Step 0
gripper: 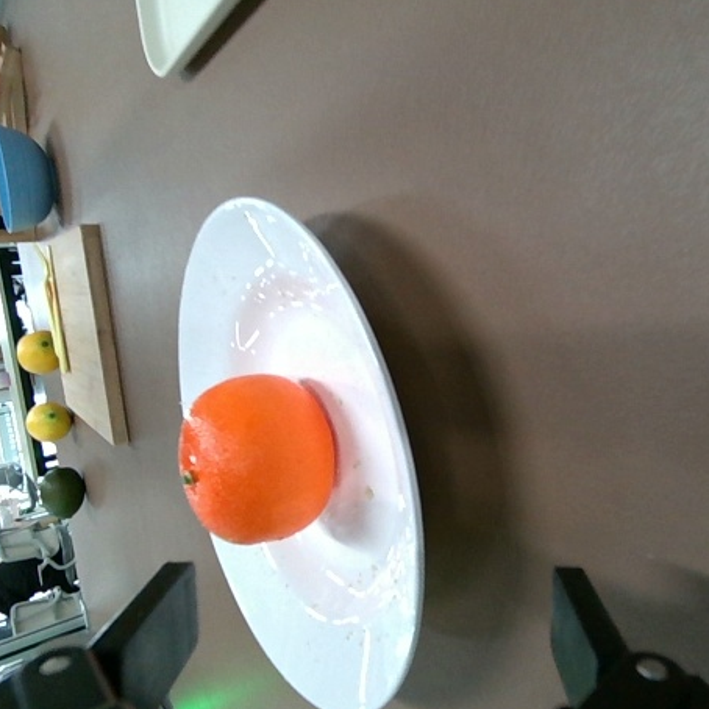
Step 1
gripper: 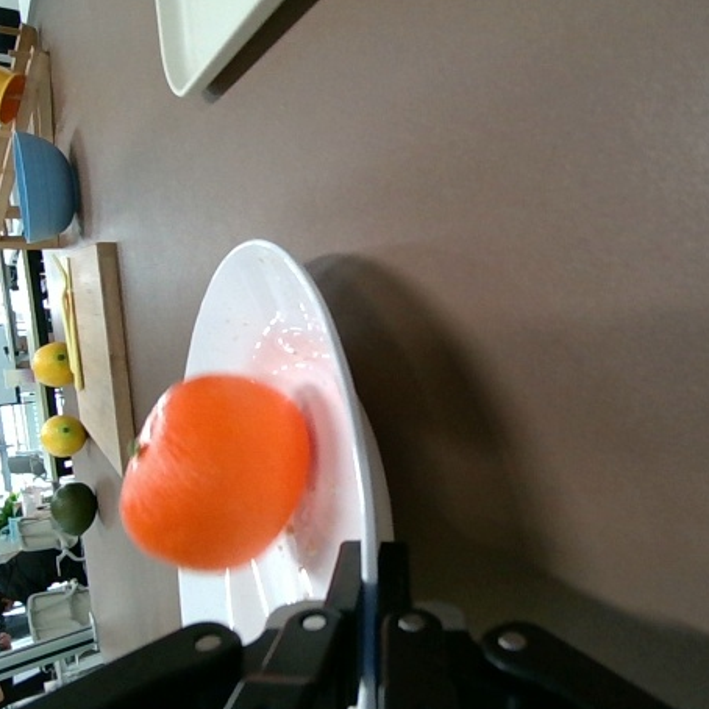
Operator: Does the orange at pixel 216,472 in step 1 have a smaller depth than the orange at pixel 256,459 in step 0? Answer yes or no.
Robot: Yes.
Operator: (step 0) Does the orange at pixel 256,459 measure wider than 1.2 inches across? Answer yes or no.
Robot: Yes.
